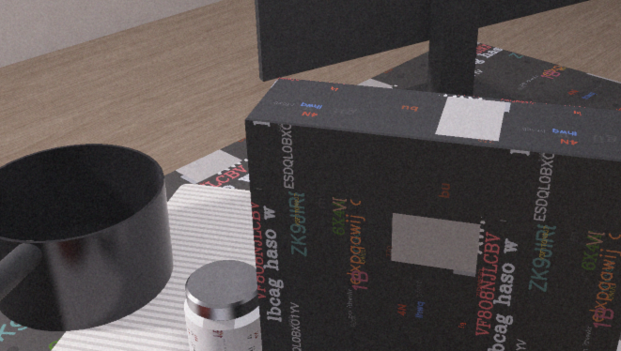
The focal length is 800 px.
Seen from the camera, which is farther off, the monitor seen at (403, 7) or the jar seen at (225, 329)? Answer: the monitor
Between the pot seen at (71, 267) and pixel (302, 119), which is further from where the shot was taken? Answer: the pot seen at (71, 267)
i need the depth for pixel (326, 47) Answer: 89.3 cm
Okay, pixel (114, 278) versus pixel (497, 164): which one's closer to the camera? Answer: pixel (497, 164)
